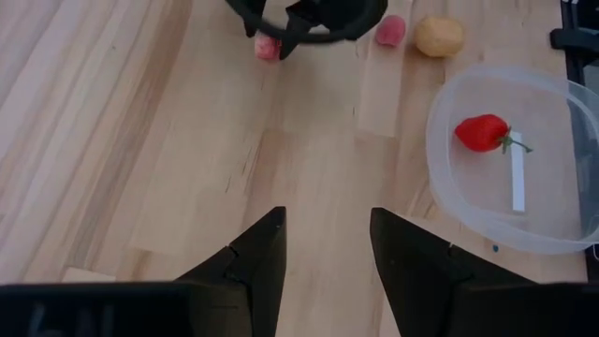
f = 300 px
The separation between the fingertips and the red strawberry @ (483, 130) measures 25 cm.
